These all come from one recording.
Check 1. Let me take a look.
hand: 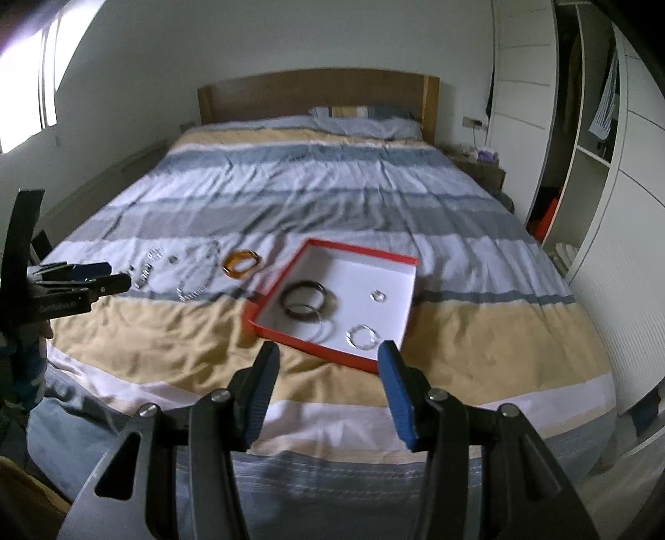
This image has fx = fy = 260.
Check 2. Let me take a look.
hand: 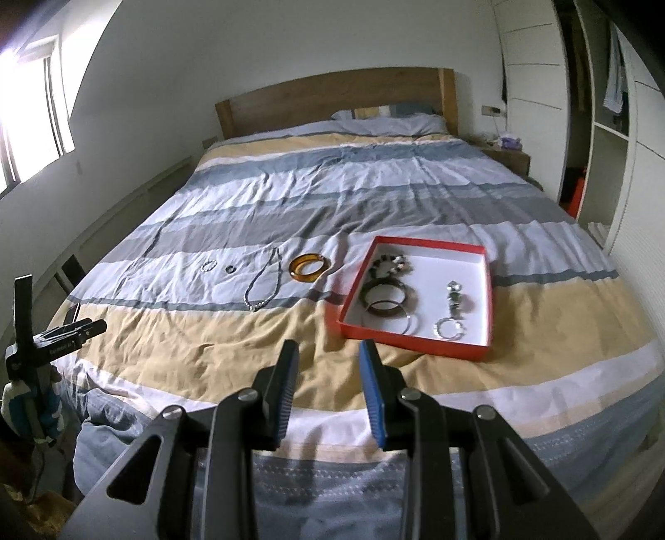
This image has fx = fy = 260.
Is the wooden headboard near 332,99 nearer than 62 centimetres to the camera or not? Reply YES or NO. NO
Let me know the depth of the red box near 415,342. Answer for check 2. about 30 centimetres
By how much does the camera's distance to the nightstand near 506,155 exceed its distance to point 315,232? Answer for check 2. about 73 centimetres
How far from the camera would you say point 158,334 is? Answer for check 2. about 40 centimetres
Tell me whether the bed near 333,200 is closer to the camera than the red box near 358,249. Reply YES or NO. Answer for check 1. NO
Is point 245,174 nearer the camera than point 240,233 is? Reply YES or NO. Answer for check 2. NO
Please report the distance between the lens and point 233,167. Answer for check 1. about 98 centimetres
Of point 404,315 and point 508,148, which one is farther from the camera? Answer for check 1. point 508,148
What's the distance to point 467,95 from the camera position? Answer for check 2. about 136 centimetres
